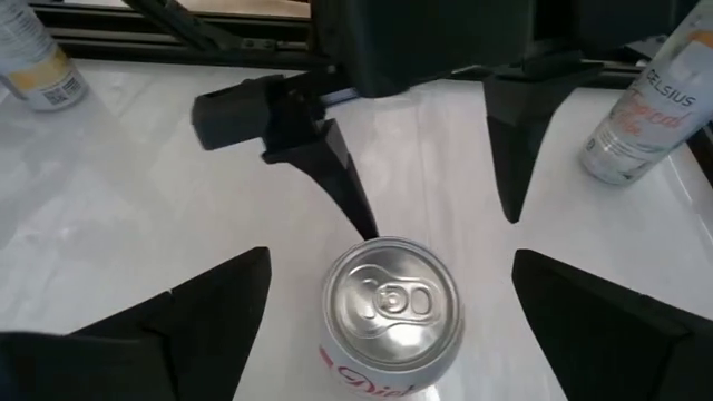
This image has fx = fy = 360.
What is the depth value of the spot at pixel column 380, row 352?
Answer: ~135 mm.
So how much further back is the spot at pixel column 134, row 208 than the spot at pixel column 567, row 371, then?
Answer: ~226 mm.
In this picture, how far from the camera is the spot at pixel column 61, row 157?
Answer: ~336 mm.
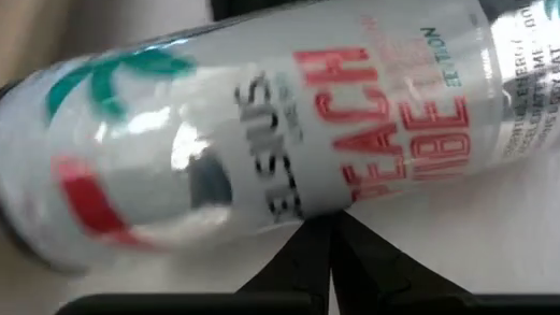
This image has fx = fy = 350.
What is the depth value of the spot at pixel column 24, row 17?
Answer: ~142 mm.
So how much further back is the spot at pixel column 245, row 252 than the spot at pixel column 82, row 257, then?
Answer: ~42 mm.
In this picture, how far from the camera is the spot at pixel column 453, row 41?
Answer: ~80 mm.
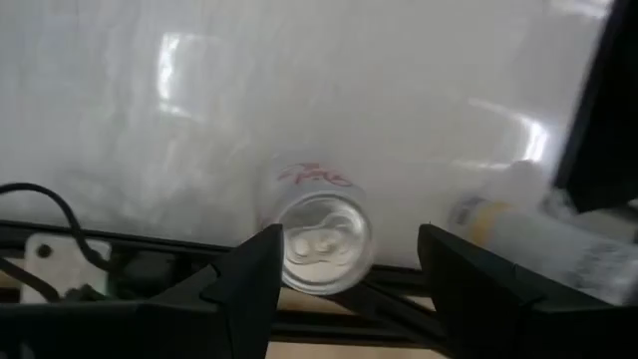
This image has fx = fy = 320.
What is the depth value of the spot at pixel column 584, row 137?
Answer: ~360 mm.
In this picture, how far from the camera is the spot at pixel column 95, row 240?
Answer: ~228 mm.
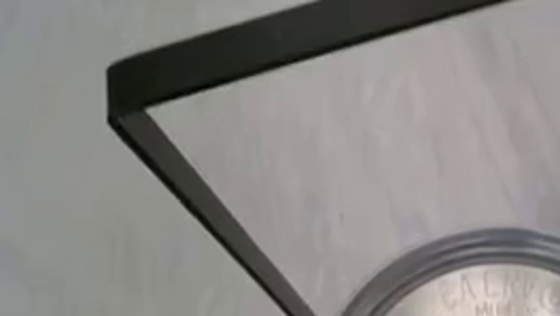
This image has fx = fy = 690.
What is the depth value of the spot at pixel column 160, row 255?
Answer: ~330 mm.
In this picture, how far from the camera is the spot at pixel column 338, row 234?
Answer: ~304 mm.
